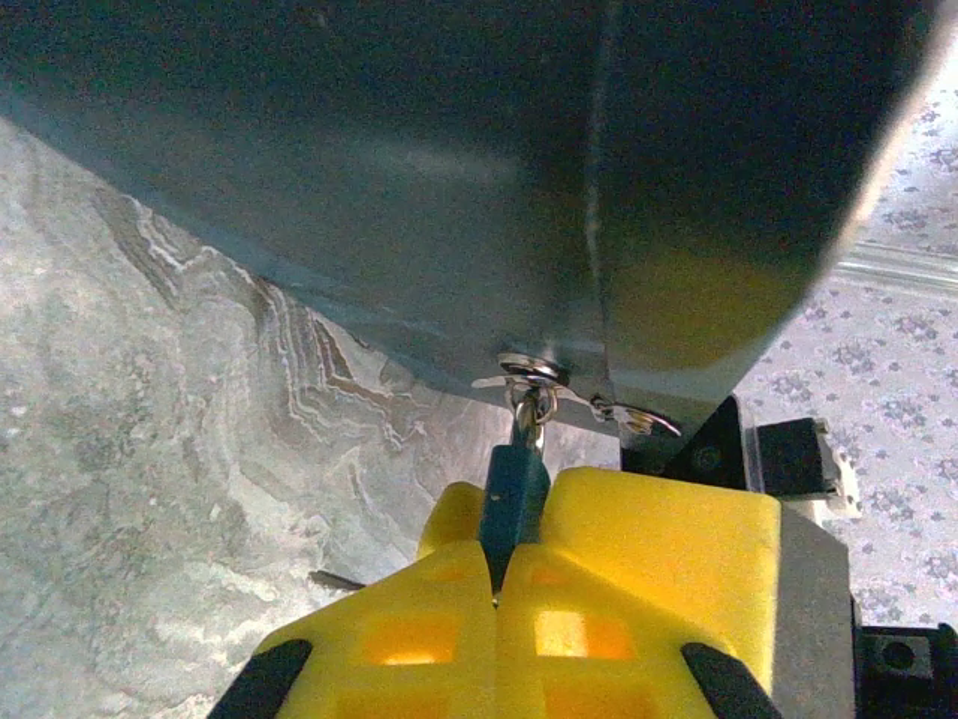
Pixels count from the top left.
Image-frame vertical shift to point the gripper at the painted box @ (451, 180): up
the key @ (512, 496) position wrt fingertips: right 0 centimetres / up 1 centimetre / forward 1 centimetre
the painted box @ (451, 180) depth: 5 centimetres
